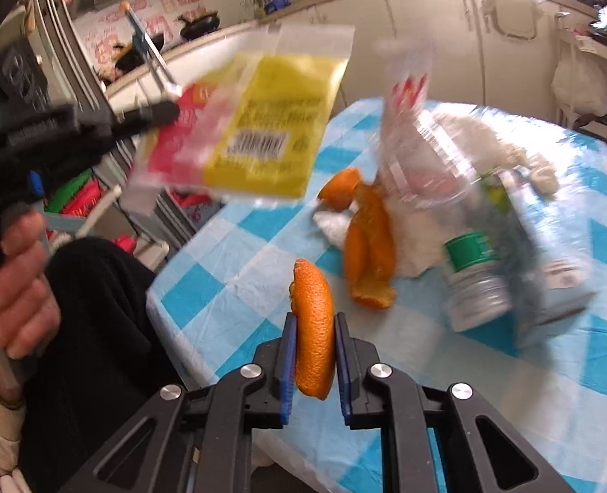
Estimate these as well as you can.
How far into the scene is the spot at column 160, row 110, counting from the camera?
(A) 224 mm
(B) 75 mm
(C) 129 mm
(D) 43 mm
C
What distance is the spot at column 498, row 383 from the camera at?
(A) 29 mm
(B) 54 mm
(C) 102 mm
C
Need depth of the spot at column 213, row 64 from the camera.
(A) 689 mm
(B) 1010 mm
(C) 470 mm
B
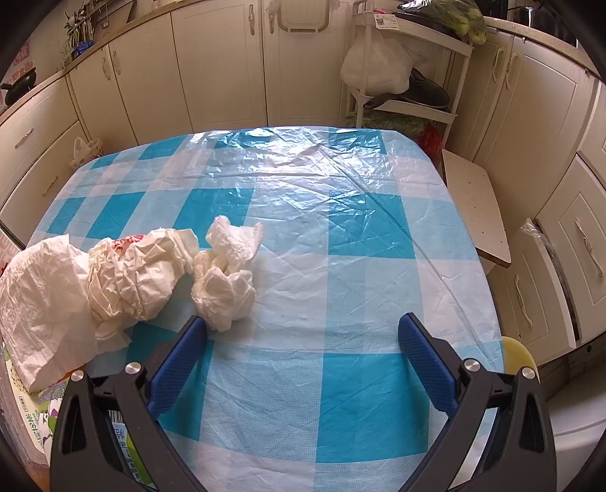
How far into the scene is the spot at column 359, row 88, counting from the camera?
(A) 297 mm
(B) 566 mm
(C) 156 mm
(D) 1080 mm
B
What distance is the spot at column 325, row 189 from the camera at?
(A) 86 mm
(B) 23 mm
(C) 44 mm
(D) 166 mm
D
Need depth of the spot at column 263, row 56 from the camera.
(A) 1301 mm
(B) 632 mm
B
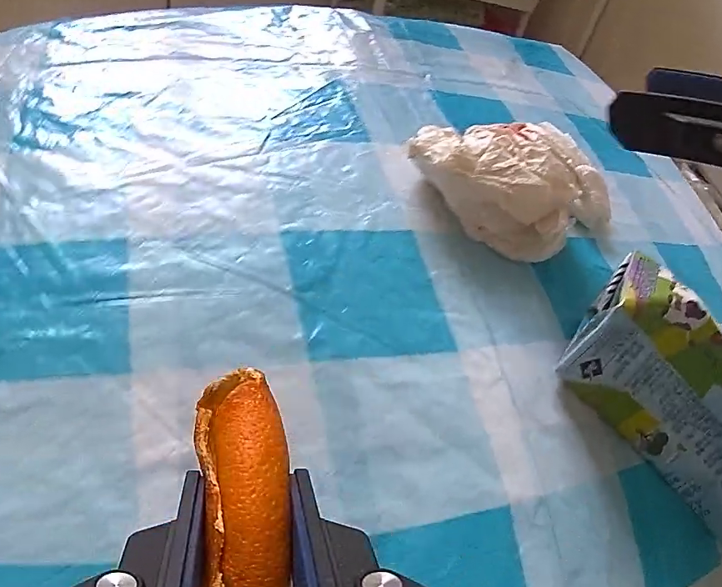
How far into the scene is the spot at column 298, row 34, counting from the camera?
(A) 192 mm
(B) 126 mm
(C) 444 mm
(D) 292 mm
D
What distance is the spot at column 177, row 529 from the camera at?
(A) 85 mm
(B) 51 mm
A
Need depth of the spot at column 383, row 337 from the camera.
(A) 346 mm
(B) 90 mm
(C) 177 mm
C
